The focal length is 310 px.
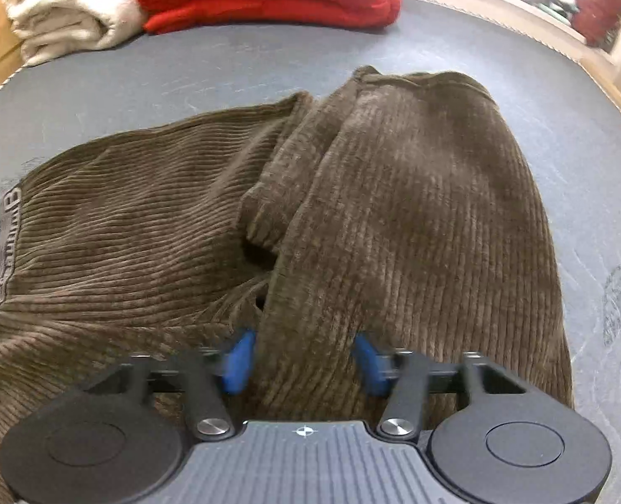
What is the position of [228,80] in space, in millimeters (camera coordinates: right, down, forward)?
(-115, -245, 389)

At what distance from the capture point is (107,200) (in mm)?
250

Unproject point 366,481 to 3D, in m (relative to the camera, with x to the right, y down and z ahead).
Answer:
(0.010, 0.039, 0.043)

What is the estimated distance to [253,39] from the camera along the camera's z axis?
19.14 inches

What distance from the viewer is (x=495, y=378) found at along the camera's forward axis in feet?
0.25

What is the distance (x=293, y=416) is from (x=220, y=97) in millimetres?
378

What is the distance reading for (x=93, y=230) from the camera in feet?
0.74

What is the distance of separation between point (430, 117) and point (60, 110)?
1.936 ft

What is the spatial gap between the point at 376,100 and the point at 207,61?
32.4 centimetres

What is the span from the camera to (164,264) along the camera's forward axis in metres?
0.21

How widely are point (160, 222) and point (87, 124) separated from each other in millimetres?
289

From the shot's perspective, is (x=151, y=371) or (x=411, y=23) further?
(x=411, y=23)

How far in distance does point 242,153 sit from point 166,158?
8.0 centimetres

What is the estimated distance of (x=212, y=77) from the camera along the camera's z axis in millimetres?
396

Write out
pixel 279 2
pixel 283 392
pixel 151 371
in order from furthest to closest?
1. pixel 279 2
2. pixel 283 392
3. pixel 151 371

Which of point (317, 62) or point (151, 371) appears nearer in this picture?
point (151, 371)

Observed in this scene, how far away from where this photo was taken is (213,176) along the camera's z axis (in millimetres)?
263

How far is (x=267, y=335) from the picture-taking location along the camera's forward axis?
143mm

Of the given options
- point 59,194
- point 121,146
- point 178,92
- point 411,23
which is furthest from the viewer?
point 411,23

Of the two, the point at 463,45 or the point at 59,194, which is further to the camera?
the point at 463,45

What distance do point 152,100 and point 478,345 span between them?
0.47m

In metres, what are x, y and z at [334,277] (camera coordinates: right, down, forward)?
(0.012, 0.013, 0.156)

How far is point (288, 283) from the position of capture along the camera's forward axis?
152mm
